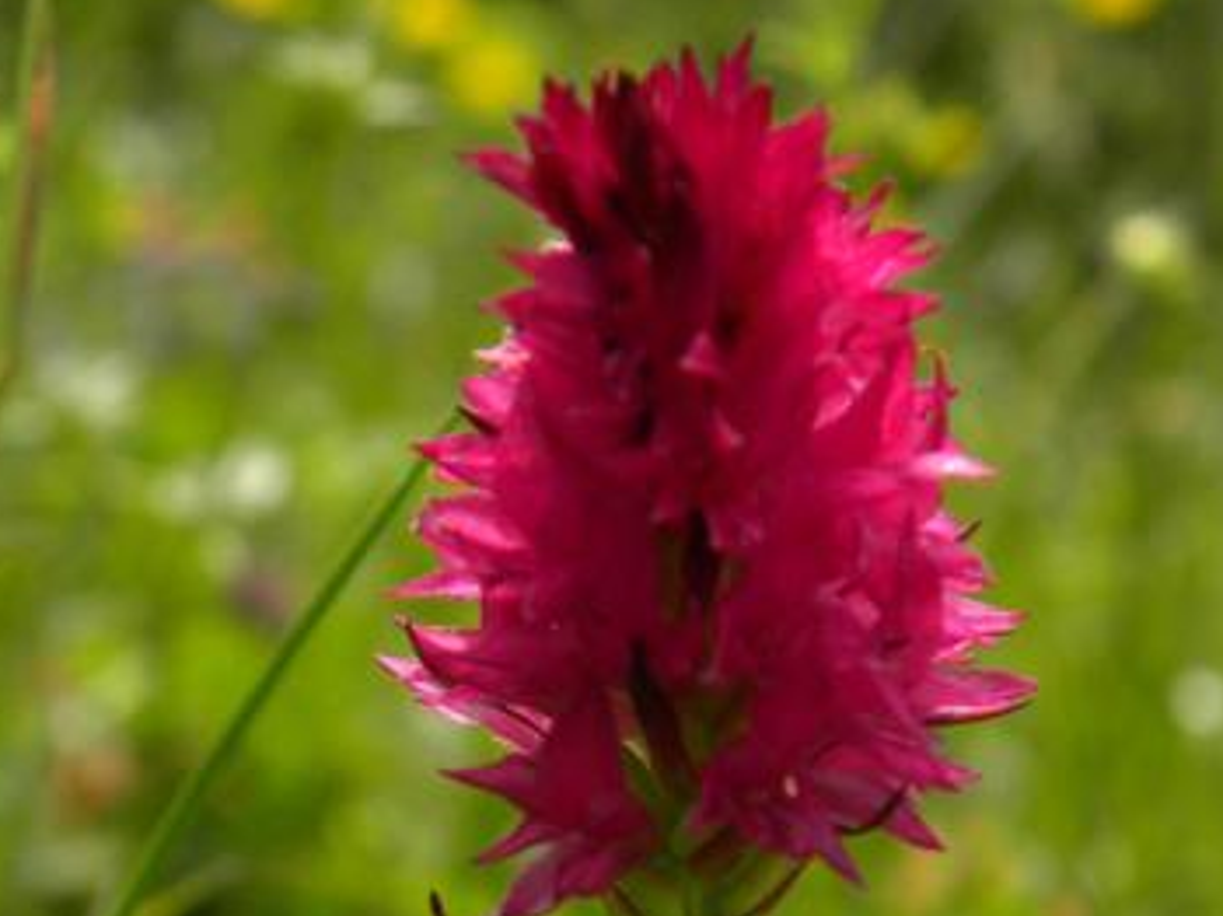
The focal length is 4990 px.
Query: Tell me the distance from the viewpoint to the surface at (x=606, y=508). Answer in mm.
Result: 231 millimeters.
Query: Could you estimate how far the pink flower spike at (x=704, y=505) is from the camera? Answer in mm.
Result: 231 millimeters.
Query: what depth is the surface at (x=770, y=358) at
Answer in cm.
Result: 23.1 centimeters.
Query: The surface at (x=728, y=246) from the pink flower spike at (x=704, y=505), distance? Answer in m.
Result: 0.012 meters.
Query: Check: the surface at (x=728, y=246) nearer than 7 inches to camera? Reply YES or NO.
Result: NO.
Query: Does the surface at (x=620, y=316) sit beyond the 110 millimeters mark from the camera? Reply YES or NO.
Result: YES.
